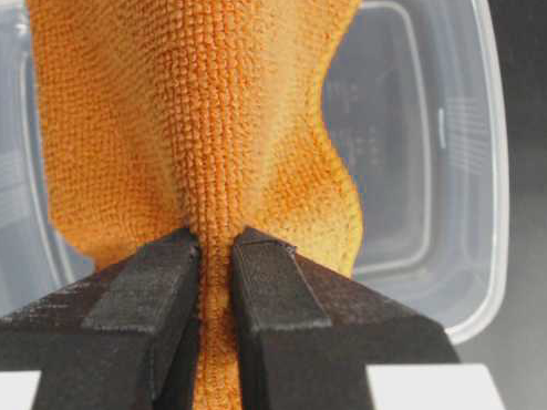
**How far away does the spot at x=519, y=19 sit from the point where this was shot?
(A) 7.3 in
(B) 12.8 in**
(B) 12.8 in

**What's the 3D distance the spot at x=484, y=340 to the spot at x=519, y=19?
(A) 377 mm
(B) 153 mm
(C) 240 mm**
(B) 153 mm

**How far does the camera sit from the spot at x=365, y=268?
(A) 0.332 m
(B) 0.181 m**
(A) 0.332 m

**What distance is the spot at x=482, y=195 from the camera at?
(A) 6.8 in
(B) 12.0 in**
(B) 12.0 in

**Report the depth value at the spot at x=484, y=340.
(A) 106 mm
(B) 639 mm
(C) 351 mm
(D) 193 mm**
(C) 351 mm

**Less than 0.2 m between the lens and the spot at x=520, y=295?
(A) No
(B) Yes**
(A) No

